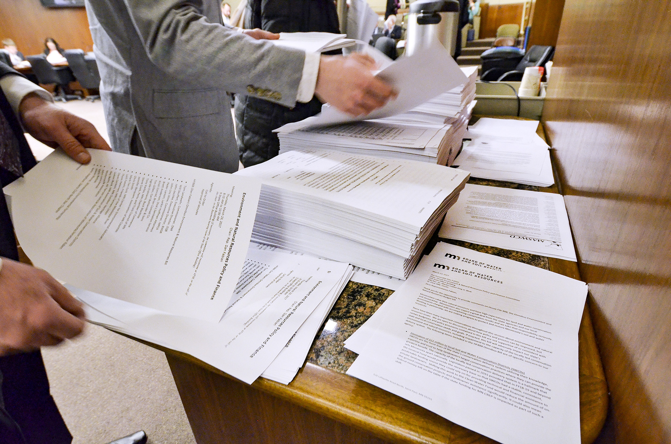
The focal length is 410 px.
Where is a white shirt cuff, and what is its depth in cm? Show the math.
Pixel: (309, 77)
Opposite edges: (302, 102), (314, 52)
Size in pixels = sqrt((314 - 302)^2 + (102 - 52)^2) = 51 px
Real size ≈ 7.1 cm
Distance = focal length * real size / size in pixels = 410 * 7.1 / 51 = 57.1 cm
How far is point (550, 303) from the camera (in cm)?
44.9
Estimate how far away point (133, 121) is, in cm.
83.4
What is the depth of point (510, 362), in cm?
37.8
